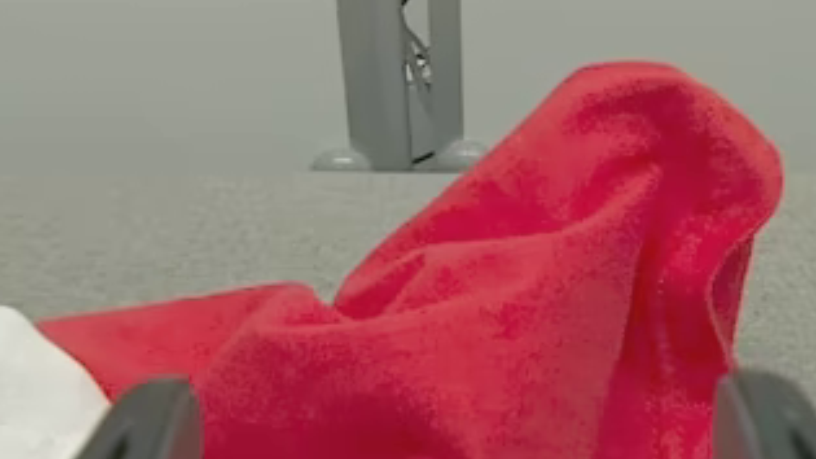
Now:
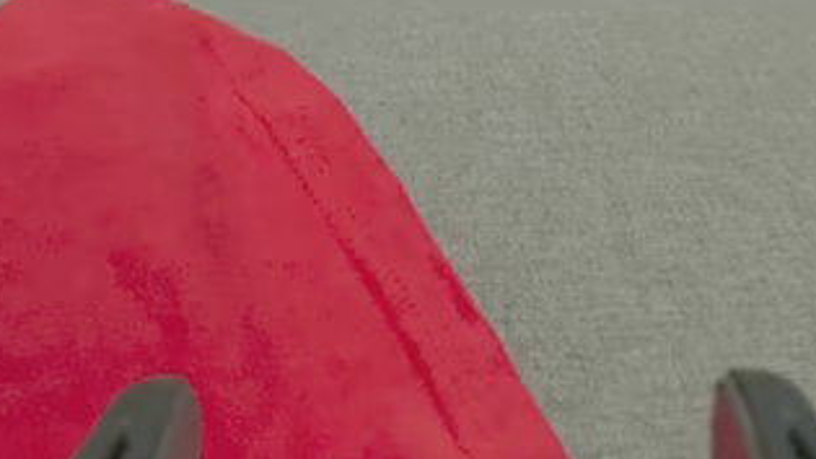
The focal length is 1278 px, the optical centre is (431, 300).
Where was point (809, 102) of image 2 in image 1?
out of view
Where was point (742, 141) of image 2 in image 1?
out of view
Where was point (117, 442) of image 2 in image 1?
on the gripper
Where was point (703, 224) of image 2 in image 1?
out of view
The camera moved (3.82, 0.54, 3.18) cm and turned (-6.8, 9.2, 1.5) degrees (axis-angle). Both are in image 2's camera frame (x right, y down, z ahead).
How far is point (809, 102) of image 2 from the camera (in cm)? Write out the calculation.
Match in image 1: out of view, so can't triangulate
Depth by eye ≈ 34.3 cm
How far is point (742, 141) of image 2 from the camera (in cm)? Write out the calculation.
Match in image 1: out of view, so can't triangulate
Depth by eye ≈ 32.1 cm
